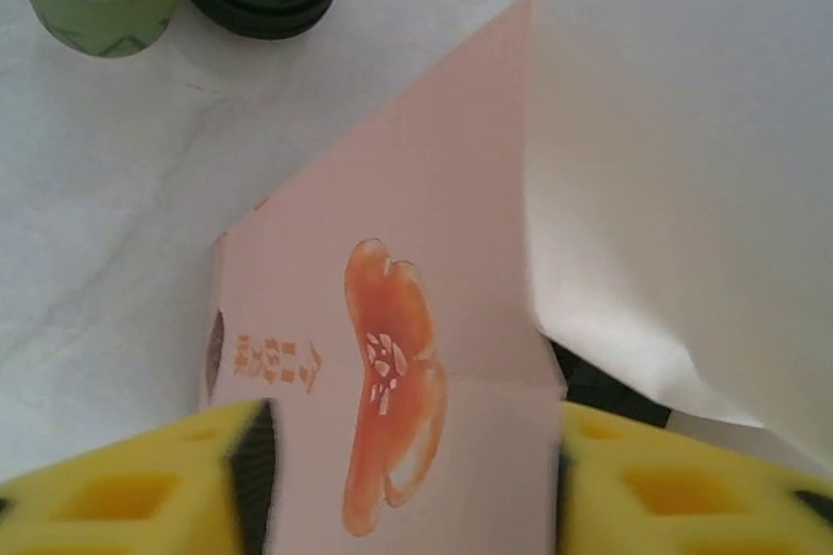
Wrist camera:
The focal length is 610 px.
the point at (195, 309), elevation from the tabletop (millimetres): 0
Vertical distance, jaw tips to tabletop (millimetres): 242
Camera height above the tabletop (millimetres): 331
